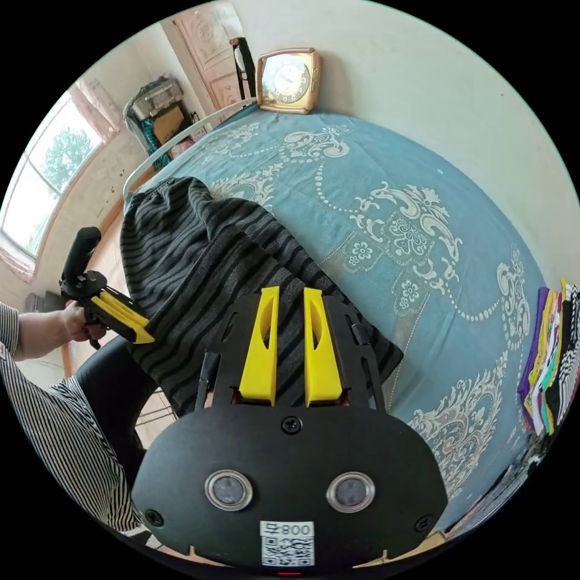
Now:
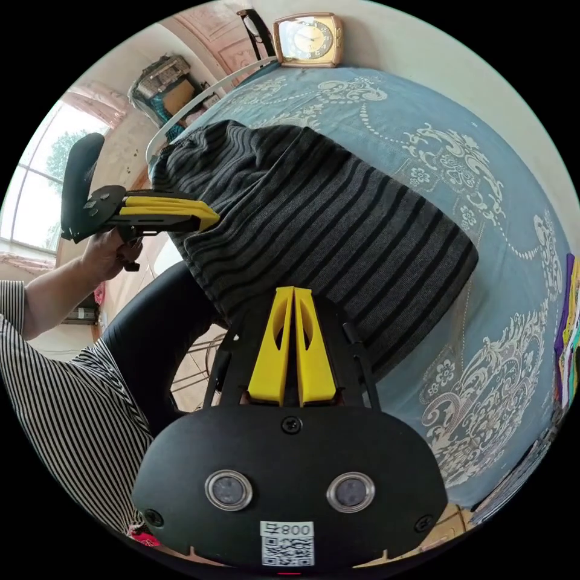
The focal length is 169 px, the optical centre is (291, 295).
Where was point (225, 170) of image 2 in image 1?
[181, 239]
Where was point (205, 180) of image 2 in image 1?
[164, 243]
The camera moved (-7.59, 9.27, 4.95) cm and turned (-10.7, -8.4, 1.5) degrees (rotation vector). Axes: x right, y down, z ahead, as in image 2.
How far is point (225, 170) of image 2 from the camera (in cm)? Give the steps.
Match in image 1: (181, 239)
Lens distortion: too large to triangulate
Depth by eye ~ 31.7 cm
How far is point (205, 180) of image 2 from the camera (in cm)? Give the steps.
Match in image 1: (164, 243)
Lens distortion: too large to triangulate
Depth by eye ~ 35.0 cm
